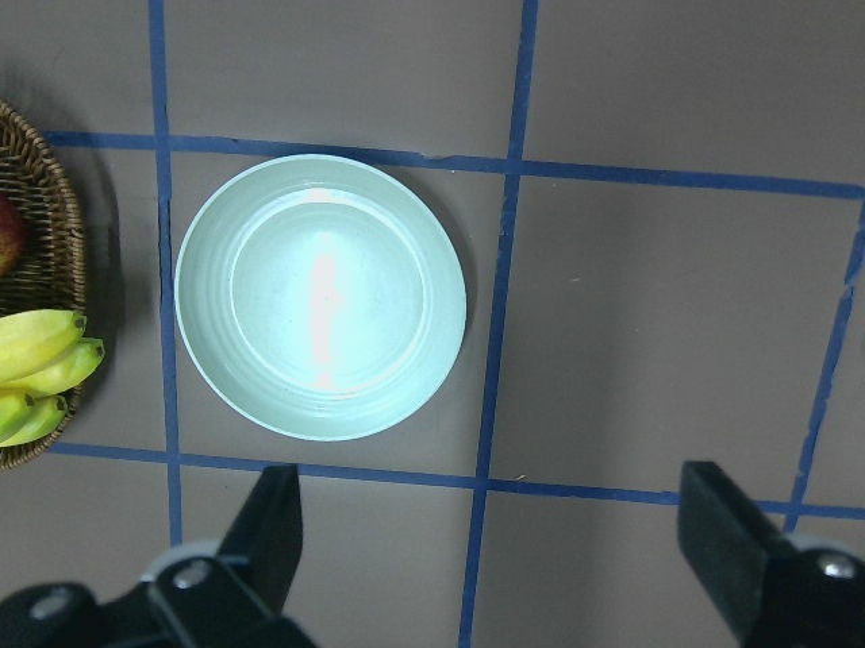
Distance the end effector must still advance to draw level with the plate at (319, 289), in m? 0.282
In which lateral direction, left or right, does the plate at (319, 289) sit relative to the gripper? left
